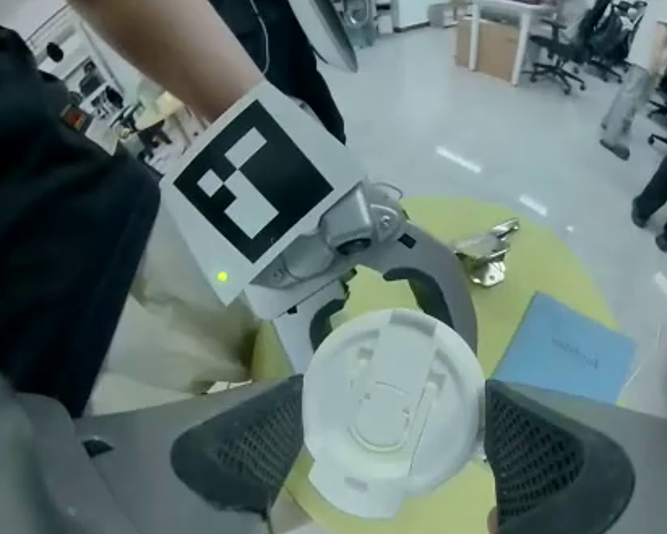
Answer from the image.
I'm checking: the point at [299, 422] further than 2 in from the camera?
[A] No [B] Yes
[B] Yes
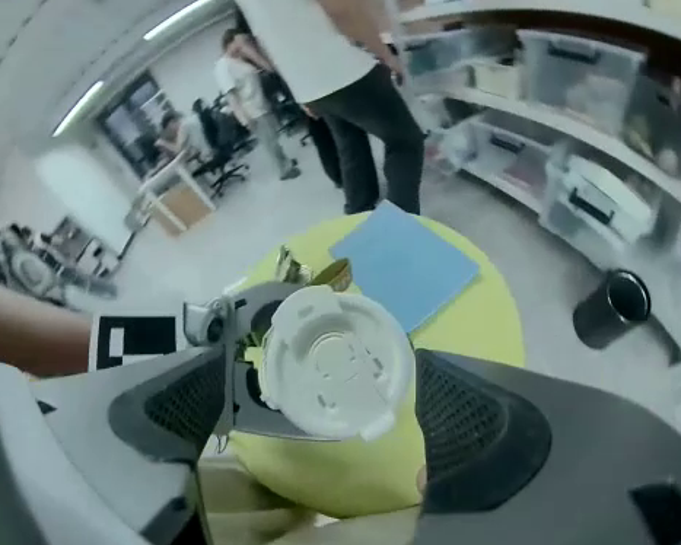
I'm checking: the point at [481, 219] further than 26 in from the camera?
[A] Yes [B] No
[A] Yes
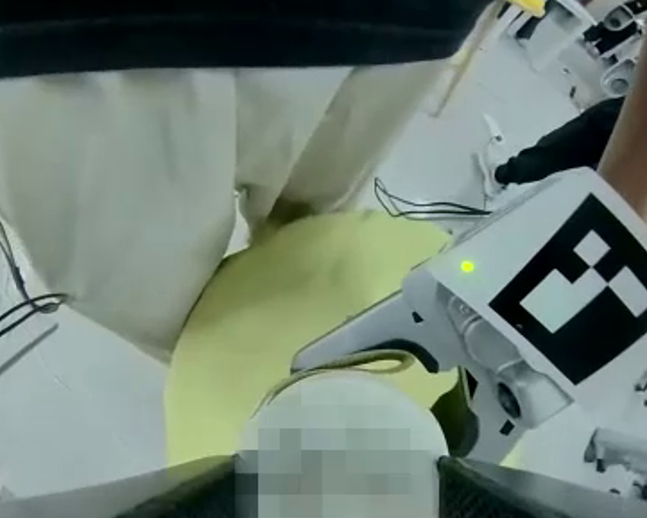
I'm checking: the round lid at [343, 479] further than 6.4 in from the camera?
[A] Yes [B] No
[B] No
